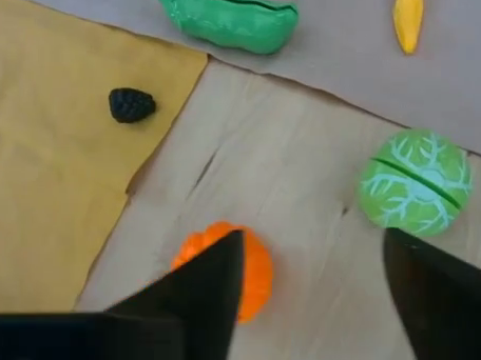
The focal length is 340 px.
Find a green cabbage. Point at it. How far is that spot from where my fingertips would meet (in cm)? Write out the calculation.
Where the fingertips would meet: at (307, 245), depth ≈ 11.0 cm
Green cabbage: at (417, 184), depth ≈ 14.9 cm
Ahead = object depth - fingertip depth = 14.9 - 11.0 = 3.9 cm
Right of the fingertips ≈ 5.2 cm
Down from the fingertips ≈ -1.9 cm
Total distance = sqrt(ahead^2 + right^2 + down^2) = sqrt(3.9^2 + 5.2^2 + (-1.9)^2) = 6.8 cm
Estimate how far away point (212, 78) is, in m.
0.222
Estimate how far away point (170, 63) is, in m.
0.228
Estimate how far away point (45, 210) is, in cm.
22.1
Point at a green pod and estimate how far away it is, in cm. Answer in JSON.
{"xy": [228, 17], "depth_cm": 20.0}
